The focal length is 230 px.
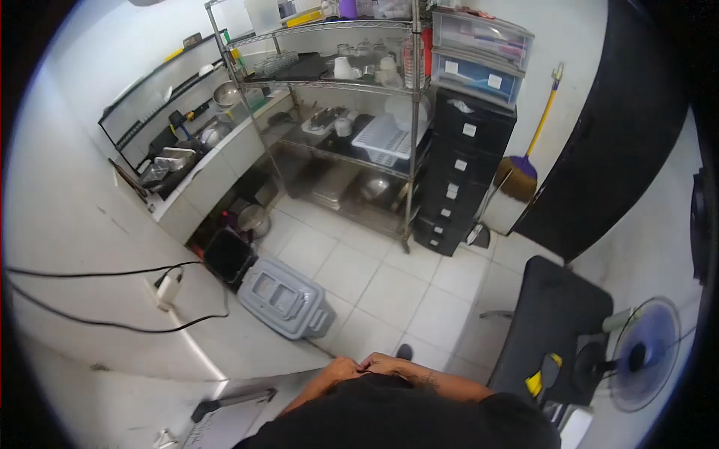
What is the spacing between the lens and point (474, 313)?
1355mm

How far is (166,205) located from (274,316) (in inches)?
37.67

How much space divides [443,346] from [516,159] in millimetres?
1290

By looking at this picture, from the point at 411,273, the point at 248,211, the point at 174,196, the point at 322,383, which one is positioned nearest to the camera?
the point at 322,383

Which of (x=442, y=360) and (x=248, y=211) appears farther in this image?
(x=248, y=211)

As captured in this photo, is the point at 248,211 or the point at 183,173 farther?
the point at 248,211

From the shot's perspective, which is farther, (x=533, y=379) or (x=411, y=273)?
(x=411, y=273)

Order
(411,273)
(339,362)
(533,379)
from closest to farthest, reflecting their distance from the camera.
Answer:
(339,362) < (533,379) < (411,273)

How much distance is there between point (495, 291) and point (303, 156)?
178.8 centimetres

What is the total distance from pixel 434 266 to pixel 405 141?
0.92 meters

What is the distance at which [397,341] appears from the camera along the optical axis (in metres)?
1.42

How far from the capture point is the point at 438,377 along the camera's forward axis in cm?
42.8

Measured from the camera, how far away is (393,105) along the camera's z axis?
49.65 inches

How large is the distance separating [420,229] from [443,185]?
0.49m

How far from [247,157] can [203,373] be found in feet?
5.17

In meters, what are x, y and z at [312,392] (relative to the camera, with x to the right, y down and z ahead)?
(-0.104, 0.384, 0.428)

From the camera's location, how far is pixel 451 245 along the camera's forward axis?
4.930 ft

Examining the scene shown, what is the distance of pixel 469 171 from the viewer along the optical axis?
994 mm

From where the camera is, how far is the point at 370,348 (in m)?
1.43

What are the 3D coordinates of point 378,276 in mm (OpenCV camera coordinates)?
(155, 355, 1640)

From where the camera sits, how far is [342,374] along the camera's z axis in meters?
0.49

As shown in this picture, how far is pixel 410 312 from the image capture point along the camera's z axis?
1.49m

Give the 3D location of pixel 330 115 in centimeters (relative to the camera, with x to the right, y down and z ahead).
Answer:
(-18.6, -76.2, 143.5)
